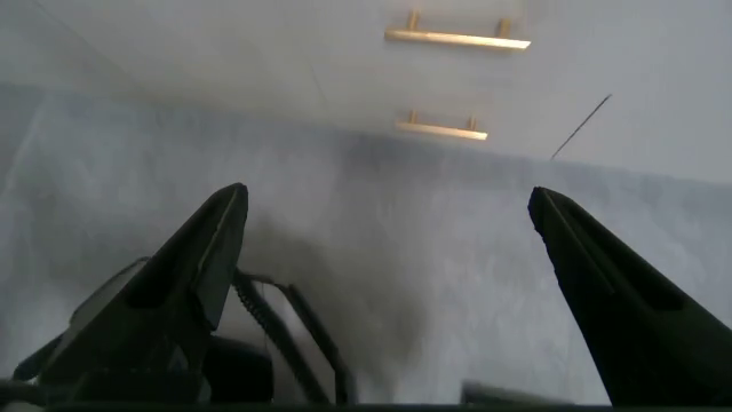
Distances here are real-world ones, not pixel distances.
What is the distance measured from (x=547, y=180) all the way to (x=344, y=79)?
46.6cm

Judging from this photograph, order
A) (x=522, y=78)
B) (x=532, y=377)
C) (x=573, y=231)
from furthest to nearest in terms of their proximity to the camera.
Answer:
(x=532, y=377)
(x=522, y=78)
(x=573, y=231)

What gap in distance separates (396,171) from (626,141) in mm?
412

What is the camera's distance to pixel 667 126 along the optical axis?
0.53 metres

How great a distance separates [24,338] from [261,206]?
619mm

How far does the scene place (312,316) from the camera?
76.1 centimetres

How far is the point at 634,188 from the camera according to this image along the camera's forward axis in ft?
2.38

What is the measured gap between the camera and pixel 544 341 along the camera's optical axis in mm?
691

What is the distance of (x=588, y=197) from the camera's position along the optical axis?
0.73m

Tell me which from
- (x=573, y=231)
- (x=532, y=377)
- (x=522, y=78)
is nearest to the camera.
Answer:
(x=573, y=231)

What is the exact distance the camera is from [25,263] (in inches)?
34.25

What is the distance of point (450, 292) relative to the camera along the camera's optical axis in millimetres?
731

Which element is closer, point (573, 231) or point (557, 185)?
point (573, 231)

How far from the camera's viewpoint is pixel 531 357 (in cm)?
68.8

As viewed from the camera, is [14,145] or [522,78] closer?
[522,78]

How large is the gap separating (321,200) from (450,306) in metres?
0.34

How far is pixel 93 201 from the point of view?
0.89m

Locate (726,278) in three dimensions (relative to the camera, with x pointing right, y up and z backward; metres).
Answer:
(0.654, -0.135, -0.668)

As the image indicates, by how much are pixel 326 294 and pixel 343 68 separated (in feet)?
1.48

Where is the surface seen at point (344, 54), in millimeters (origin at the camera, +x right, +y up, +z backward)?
(-28, 204, -504)

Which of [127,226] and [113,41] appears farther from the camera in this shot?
[127,226]

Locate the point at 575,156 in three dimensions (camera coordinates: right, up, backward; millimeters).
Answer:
(387, 89, -680)

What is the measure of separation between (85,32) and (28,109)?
55.9 centimetres
